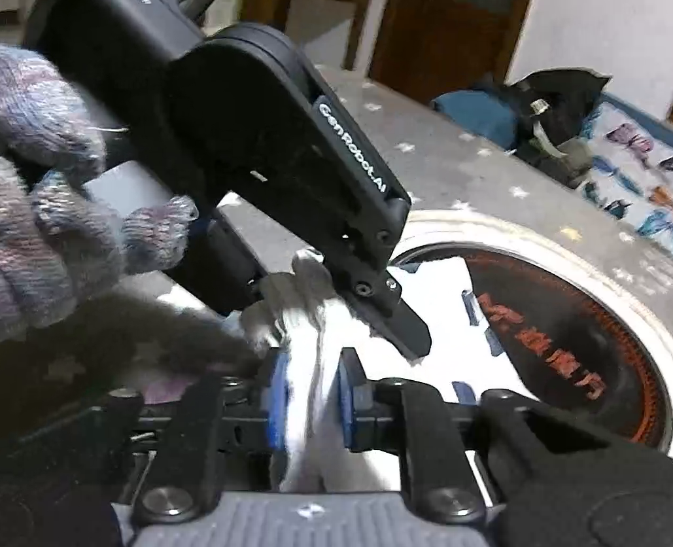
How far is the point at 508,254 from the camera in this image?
380 mm

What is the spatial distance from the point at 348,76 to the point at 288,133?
2.259 feet

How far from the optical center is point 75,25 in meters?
0.111

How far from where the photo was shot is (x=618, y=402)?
10.29 inches

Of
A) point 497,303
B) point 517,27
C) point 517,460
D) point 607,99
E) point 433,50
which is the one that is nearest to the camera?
point 517,460

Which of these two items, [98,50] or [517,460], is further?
[98,50]

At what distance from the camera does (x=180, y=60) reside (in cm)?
11.4

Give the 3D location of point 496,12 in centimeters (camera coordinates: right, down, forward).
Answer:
(84.4, -132.7, 215.3)

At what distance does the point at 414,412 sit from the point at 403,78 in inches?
113.97

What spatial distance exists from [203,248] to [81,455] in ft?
0.404

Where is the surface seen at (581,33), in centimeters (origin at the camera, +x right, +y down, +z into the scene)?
(114.7, -107.8, 183.5)

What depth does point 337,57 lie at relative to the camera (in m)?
2.856

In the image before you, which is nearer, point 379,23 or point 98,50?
point 98,50

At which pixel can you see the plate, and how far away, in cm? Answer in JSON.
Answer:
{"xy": [605, 332], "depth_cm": 32.1}

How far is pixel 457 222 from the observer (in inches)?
15.69

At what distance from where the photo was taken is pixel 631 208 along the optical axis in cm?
155.3

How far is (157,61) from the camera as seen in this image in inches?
4.57

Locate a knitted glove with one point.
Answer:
[3,195]

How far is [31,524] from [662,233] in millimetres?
1904
